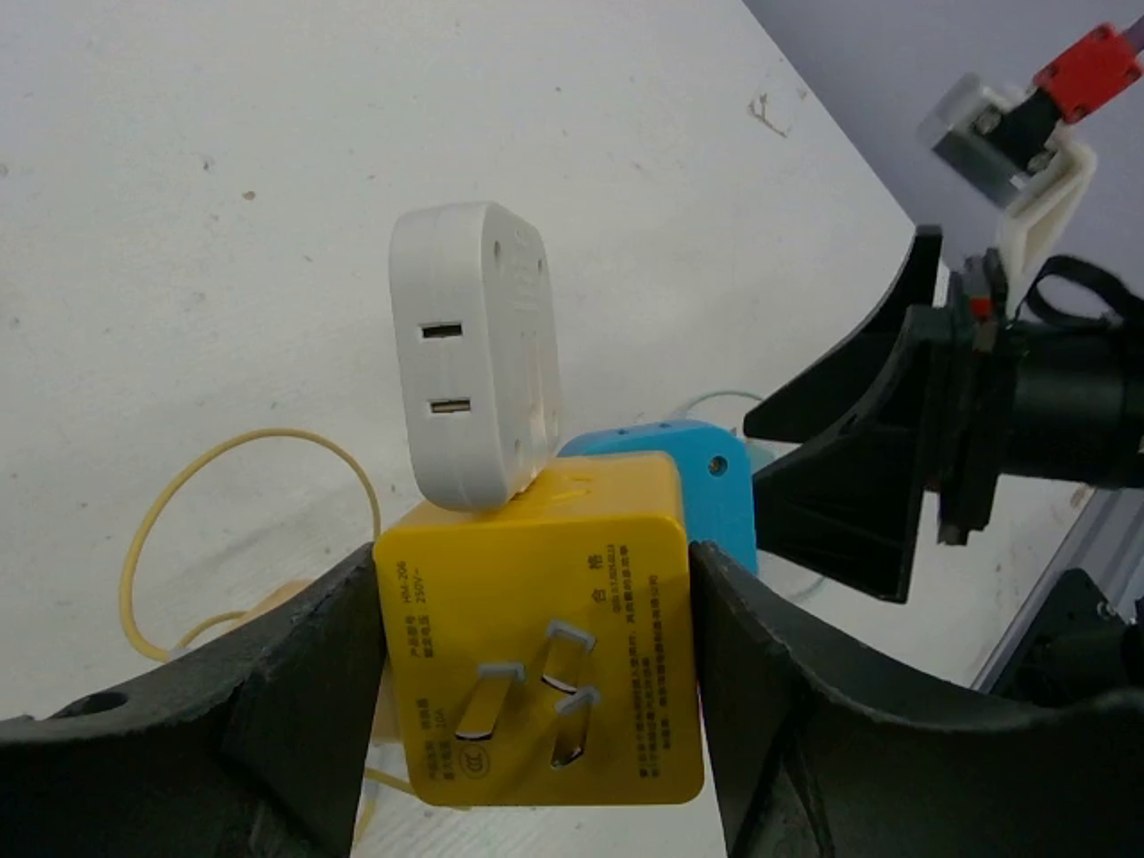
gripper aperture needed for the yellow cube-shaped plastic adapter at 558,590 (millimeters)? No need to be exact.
Around 57 millimetres across.

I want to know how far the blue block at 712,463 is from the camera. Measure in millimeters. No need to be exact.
199 millimetres.

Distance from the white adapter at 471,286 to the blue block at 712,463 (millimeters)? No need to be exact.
Around 107 millimetres, point to point.

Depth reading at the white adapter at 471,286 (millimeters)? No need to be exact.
That's 114 millimetres.

